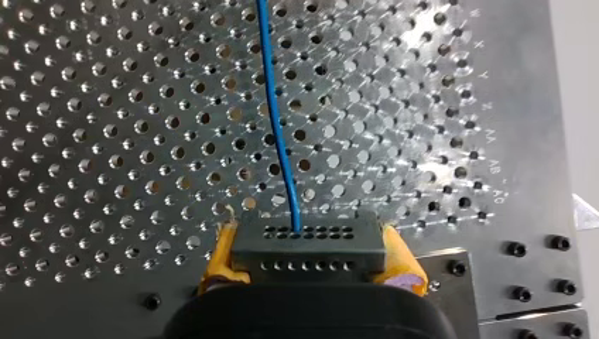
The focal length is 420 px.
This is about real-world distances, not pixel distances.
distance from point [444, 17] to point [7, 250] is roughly 0.32 m
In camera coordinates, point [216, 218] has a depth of 0.28 m.
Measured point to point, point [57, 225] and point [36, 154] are 0.05 m apart.
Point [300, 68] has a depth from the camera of 0.27 m.
